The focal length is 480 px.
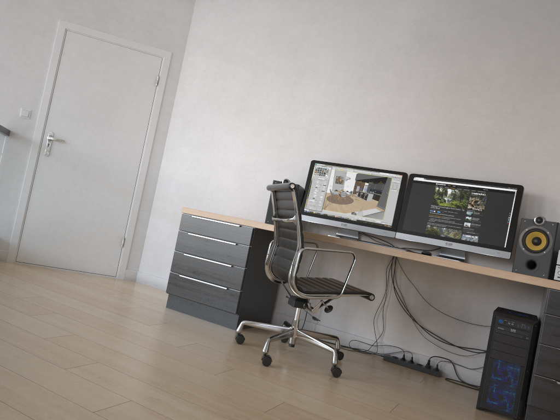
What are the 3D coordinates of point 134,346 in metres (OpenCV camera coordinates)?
(-0.74, 0.69, 2.47)

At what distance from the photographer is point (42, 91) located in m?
4.18

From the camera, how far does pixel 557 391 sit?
7.78ft

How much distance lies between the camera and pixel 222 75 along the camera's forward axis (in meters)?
4.29

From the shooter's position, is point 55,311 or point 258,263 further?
point 258,263

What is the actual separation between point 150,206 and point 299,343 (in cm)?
201

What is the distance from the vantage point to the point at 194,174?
430 centimetres

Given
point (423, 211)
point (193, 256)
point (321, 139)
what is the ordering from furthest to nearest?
point (321, 139)
point (193, 256)
point (423, 211)

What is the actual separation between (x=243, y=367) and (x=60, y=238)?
2534 mm

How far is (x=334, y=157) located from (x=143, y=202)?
186cm

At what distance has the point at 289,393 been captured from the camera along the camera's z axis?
2227 mm

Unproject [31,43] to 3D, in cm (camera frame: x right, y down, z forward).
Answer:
(-212, -142, 414)

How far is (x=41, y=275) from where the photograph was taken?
3816 millimetres

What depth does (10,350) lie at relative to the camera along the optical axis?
2058mm

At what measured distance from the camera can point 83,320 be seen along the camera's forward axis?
109 inches

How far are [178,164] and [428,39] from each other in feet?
7.66

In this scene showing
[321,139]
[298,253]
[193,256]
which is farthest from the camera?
[321,139]

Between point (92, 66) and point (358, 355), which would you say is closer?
point (358, 355)

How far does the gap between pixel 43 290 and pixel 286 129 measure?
2.15 meters

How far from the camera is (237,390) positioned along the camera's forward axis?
6.98ft

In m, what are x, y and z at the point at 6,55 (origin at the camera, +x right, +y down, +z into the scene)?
(-2.30, -1.30, 4.09)

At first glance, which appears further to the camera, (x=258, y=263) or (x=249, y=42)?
(x=249, y=42)

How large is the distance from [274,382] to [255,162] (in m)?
2.09
